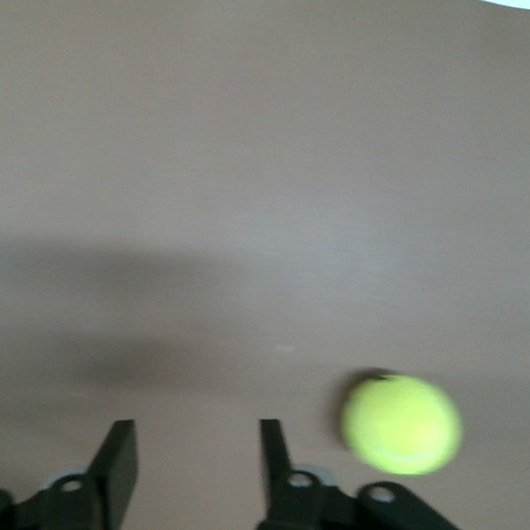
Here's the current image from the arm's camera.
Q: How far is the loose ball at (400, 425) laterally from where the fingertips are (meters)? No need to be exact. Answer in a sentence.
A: The lateral move that lines the hand up with the loose ball at (400, 425) is 0.12 m to the right.
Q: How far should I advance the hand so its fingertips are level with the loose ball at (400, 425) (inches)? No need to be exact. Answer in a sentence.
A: Measured along the approach axis, the fingertips are short of the loose ball at (400, 425) by 5 in.
